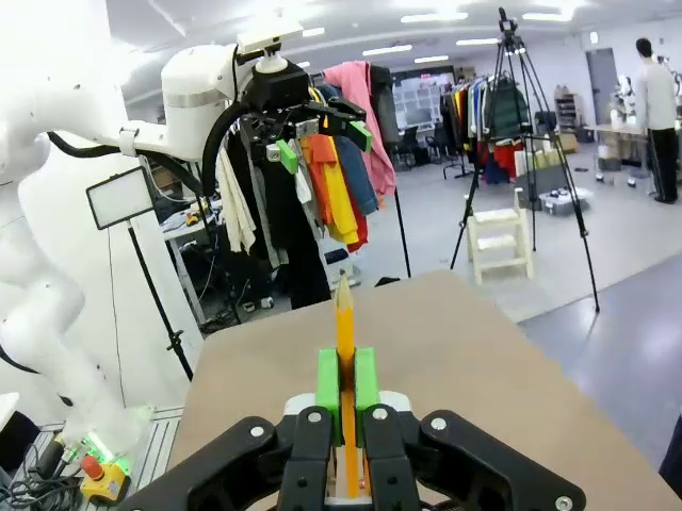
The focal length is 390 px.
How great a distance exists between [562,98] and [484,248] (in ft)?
16.105

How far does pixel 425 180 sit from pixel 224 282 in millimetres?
3843

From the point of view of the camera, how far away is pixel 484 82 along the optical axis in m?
3.832

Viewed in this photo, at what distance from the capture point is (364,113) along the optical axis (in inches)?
17.56

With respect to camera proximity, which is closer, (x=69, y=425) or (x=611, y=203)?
(x=69, y=425)

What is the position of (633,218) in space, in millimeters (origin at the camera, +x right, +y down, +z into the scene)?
(2803, -434, 2956)

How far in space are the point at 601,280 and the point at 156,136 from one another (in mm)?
2712

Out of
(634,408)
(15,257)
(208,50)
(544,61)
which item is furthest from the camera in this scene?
(544,61)

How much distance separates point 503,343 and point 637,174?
512.5 centimetres

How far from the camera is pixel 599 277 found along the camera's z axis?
2288 millimetres

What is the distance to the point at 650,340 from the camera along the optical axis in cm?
158.7

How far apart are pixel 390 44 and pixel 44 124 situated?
19.404 ft

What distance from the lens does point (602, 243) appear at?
8.837 feet

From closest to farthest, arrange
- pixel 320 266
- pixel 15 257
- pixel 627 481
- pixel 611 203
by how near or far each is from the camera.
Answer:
pixel 627 481
pixel 15 257
pixel 320 266
pixel 611 203

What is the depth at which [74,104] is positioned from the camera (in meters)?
0.461

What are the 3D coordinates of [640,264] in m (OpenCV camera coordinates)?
(2.205, 0.005, 2.250)

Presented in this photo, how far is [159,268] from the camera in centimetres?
173.5

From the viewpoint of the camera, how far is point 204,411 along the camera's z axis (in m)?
0.599

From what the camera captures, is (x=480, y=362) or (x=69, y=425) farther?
(x=69, y=425)

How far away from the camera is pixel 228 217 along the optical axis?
177.5cm

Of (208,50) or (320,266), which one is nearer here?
(208,50)

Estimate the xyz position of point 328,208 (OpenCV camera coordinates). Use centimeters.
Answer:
(-6.1, -26.2, 180.5)

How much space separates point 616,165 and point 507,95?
2.495 meters
